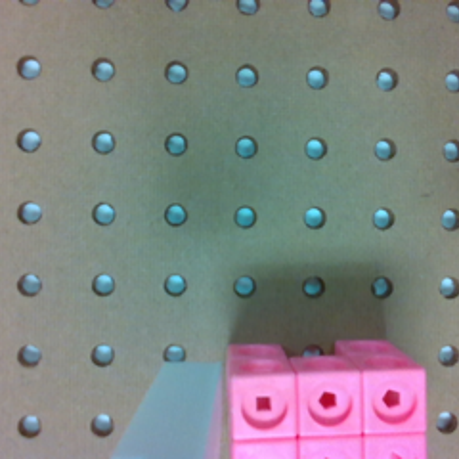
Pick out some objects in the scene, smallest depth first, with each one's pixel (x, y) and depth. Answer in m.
1. pink plastic block: [261, 381], 0.176 m
2. pink plastic block: [327, 387], 0.177 m
3. pink plastic block: [394, 387], 0.179 m
4. pink plastic block: [341, 347], 0.208 m

